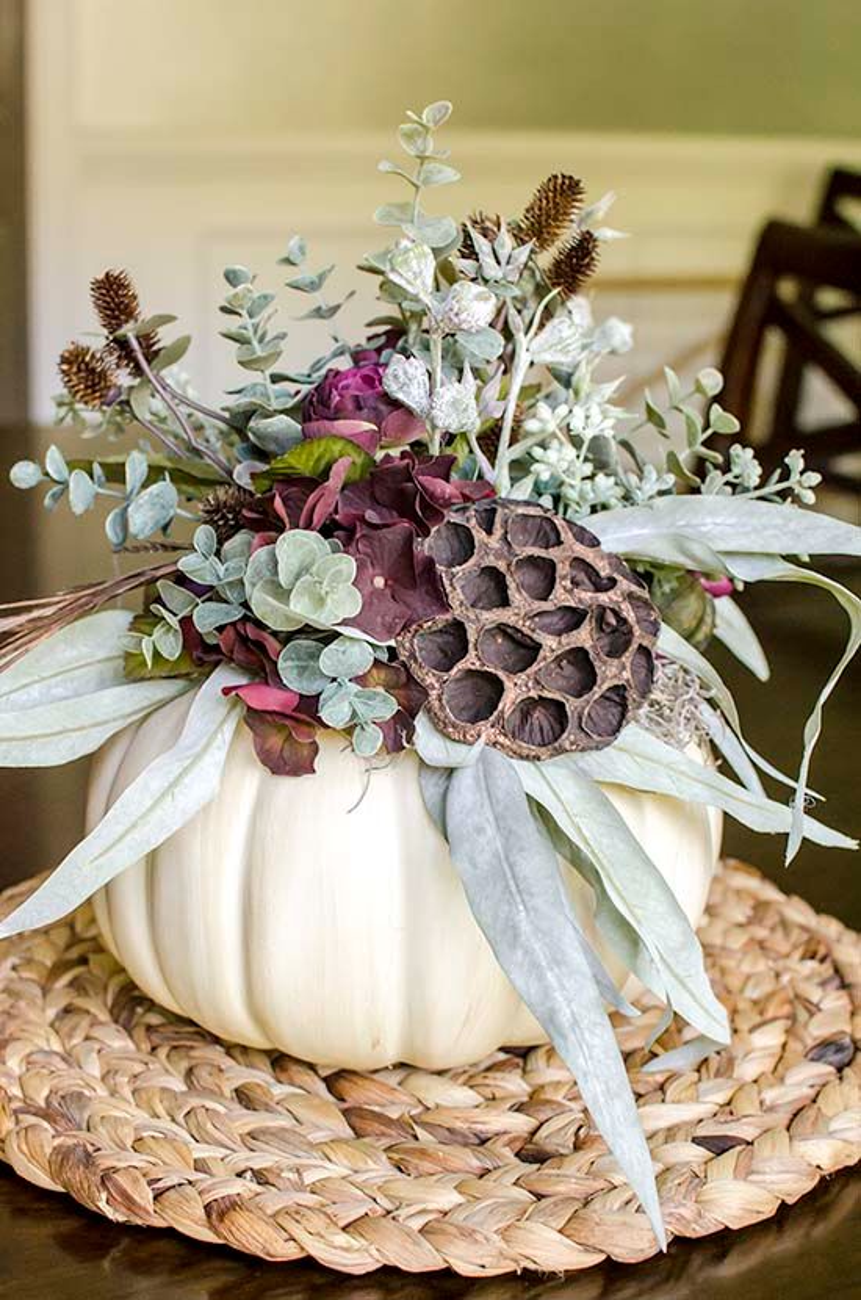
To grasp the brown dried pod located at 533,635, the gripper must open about 10.3 centimetres.
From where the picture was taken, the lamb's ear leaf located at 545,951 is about 90.9 centimetres away.
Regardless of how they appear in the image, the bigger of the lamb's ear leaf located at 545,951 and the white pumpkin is the white pumpkin.
